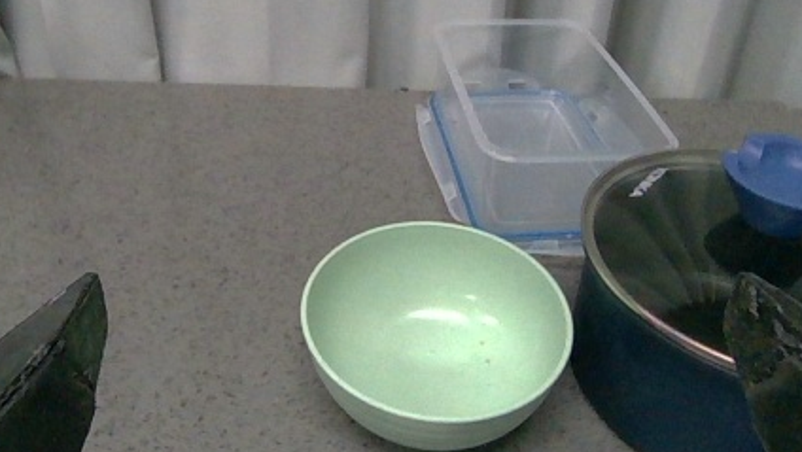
> How far forward of the tool tip is the lidded pot at pixel (x=662, y=398), along the tool axis? No need to be exact.
165 mm.
> Do we move right or left to line up with the lidded pot at pixel (x=662, y=398)?
Right.
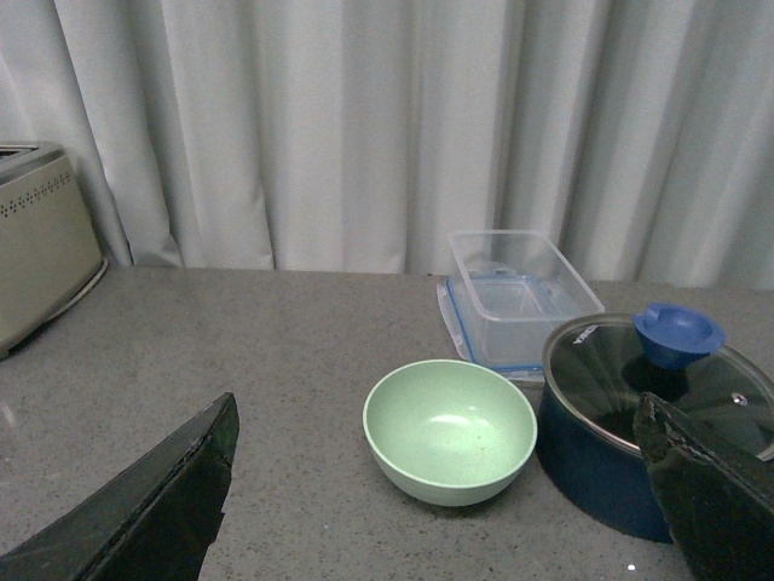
> How far forward of the tool tip is the green bowl at pixel (x=450, y=431), along the tool axis? No need to be exact.
243 mm.
> Do we move right or left to line up with the green bowl at pixel (x=450, y=431)?
Right.
